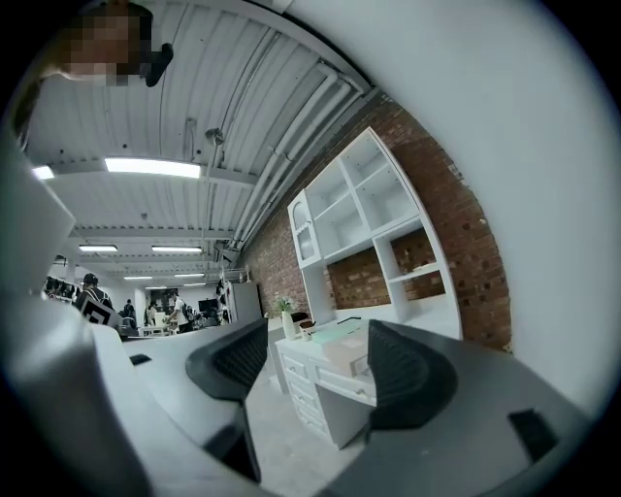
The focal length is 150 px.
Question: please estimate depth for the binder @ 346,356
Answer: Estimated at 16.8 inches.

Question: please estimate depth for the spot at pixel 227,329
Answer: Estimated at 2.6 inches.

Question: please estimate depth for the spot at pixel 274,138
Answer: Estimated at 61.0 inches.

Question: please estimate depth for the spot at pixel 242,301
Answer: Estimated at 102.7 inches.

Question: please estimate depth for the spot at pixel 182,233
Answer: Estimated at 105.1 inches.

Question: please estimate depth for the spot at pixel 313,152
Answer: Estimated at 61.6 inches.

